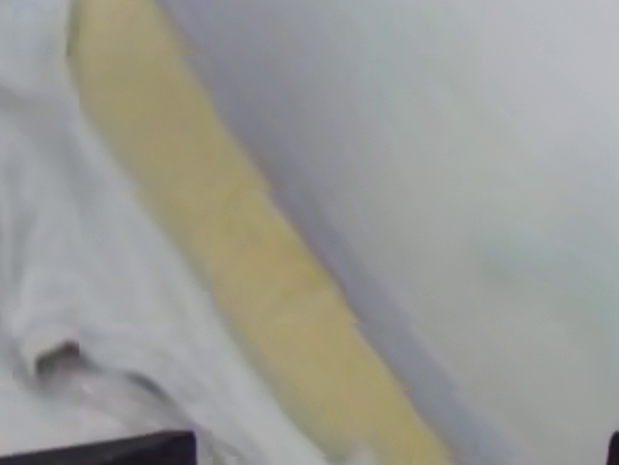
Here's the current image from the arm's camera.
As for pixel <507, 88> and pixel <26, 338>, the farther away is pixel <507, 88>.
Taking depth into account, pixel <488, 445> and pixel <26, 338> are 37.4 cm apart.
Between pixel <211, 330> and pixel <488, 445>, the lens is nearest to pixel <211, 330>.
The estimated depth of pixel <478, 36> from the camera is 46.7 cm.
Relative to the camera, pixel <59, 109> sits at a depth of 48.5 cm.
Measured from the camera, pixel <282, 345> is 47.0 cm away.
